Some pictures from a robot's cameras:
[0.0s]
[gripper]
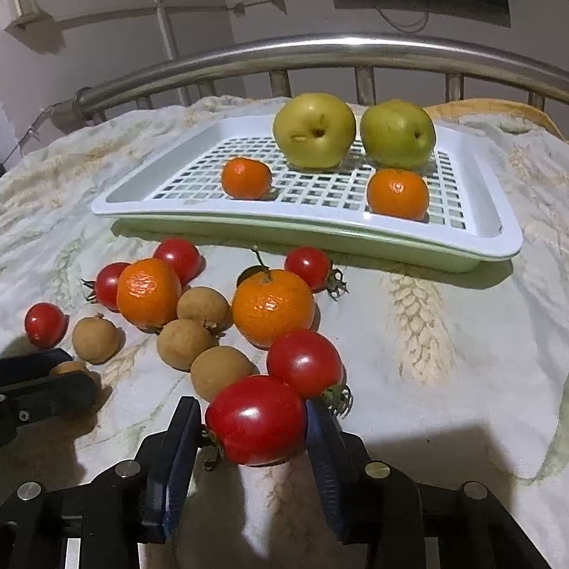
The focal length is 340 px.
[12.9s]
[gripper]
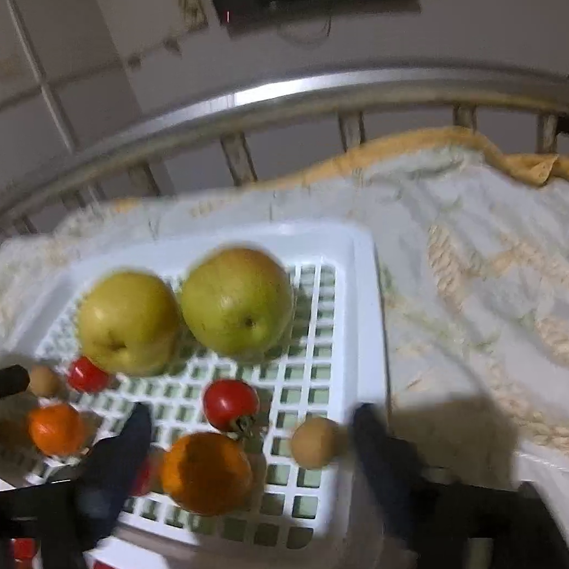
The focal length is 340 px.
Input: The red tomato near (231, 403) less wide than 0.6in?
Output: nope
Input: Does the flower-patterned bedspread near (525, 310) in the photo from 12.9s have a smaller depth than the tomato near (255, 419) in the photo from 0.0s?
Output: nope
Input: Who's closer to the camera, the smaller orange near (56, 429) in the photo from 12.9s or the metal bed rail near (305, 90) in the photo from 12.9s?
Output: smaller orange
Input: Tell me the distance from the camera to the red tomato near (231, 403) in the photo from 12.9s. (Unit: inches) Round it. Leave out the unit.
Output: 6
